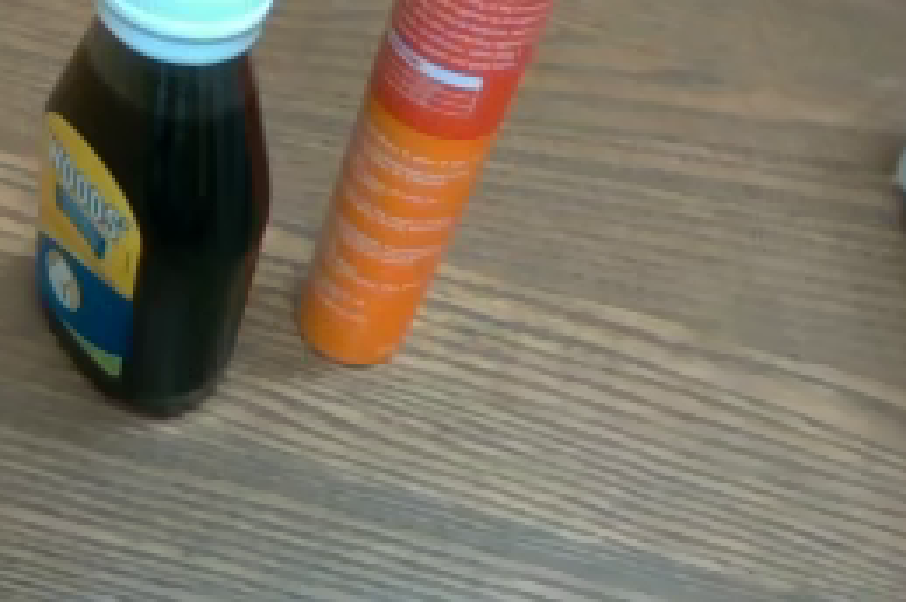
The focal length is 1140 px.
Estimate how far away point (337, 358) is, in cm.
27.1
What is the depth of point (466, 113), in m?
0.211
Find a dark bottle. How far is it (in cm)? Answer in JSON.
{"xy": [155, 183], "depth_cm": 20.1}
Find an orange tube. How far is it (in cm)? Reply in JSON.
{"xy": [449, 78], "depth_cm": 20.5}
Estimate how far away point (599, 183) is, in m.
0.332
